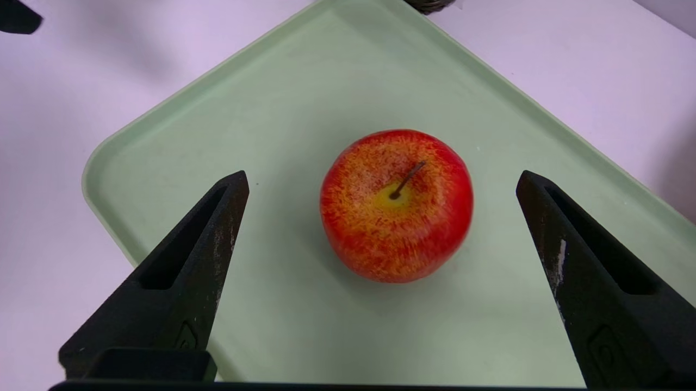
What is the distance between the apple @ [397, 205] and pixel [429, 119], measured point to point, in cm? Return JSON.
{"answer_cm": 11.8}
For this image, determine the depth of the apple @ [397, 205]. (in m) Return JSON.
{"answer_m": 0.164}
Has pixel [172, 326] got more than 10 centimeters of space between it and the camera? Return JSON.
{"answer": false}
